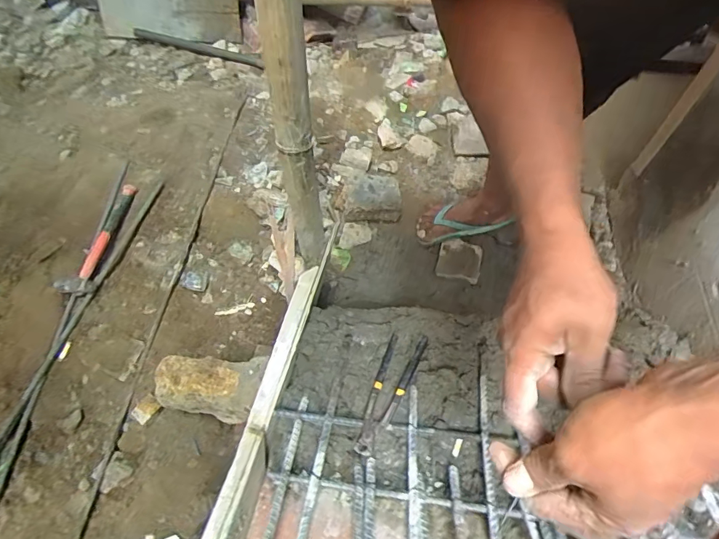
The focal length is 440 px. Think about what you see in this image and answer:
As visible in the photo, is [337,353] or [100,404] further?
[100,404]

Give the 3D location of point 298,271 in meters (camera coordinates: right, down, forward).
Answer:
(-0.153, 0.004, 1.100)

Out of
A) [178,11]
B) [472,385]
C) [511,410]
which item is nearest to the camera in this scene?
[511,410]

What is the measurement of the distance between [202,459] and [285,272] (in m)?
0.463

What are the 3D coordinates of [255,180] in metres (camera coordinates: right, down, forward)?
(-0.305, -0.260, 1.289)

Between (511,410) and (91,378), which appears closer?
(511,410)

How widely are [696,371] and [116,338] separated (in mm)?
1114

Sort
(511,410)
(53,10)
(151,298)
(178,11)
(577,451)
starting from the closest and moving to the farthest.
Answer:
(577,451), (511,410), (151,298), (178,11), (53,10)

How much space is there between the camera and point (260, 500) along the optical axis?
2.226 ft

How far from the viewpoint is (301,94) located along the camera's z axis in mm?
770

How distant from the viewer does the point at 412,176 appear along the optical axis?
127.7 centimetres

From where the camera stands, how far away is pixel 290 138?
0.832 m

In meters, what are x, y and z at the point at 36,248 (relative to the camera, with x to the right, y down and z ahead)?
(-0.934, -0.061, 1.273)

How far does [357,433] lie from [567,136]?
595 mm

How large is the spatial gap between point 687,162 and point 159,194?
1238 mm

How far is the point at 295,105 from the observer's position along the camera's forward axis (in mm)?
772

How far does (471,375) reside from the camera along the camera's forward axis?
792 mm

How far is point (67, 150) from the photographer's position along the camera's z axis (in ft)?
4.613

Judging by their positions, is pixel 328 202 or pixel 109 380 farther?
pixel 328 202

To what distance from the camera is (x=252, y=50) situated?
1555 mm

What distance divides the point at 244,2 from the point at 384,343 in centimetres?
140.2

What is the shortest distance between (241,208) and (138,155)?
1.212 feet

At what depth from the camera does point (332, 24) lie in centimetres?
161.1
